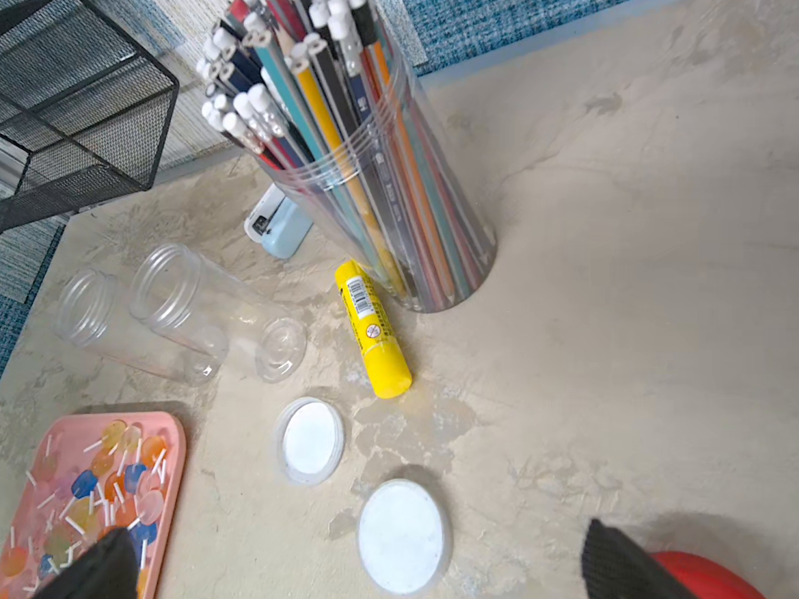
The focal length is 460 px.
Query: Along the gripper's pointing direction, would the yellow glue stick @ (382, 355) lie beyond a 4 in advance? Answer in JSON.
Result: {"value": true}
Query: Find the distance between the pencil holder @ (382, 195) and the camera. [inches] A rough figure will do. Answer in JSON.
Result: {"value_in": 9}
Query: How do I reposition the tool tip sideways and up or down so it's aimed at the pencil holder @ (382, 195) in inches? A rough figure will do. Answer in JSON. Use signs: + is left and up.
Result: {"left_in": 0, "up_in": 1}
Query: need to line the fingers up with the yellow glue stick @ (382, 355), which way, left or right? Answer in JSON.
Result: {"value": "right"}
